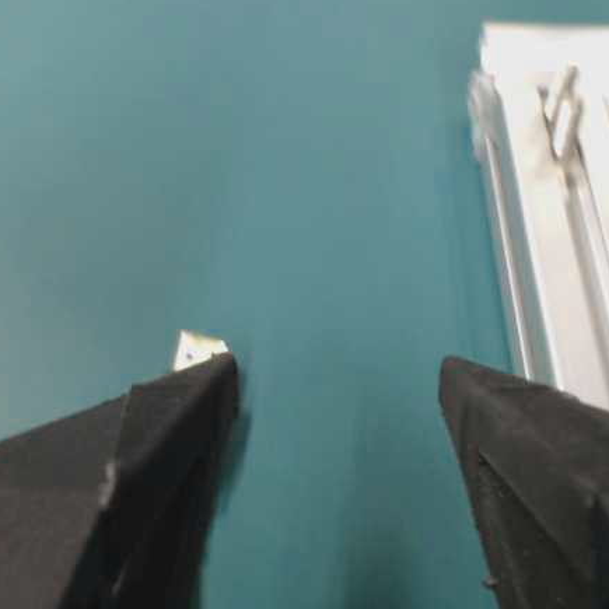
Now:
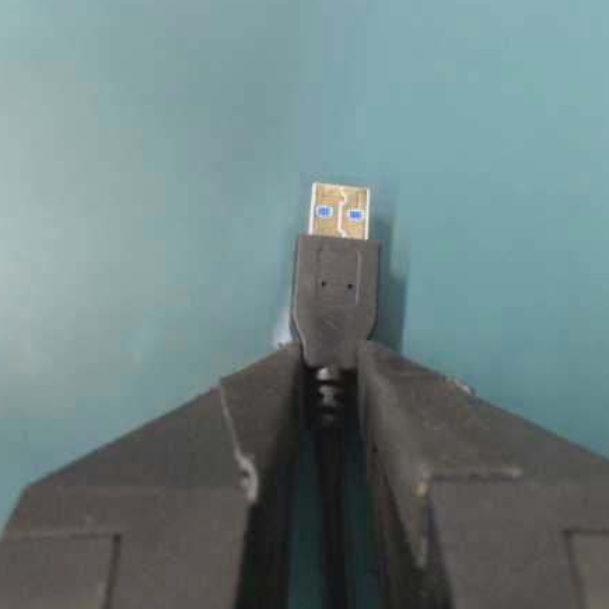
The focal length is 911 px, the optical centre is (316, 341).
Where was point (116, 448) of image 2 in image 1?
on the gripper
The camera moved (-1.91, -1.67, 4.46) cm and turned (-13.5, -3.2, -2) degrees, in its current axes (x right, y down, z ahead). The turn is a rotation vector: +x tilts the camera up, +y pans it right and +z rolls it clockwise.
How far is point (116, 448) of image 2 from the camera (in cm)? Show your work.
Same point in image 1: it moves with the camera, so can't triangulate
Depth ~ 9.1 cm
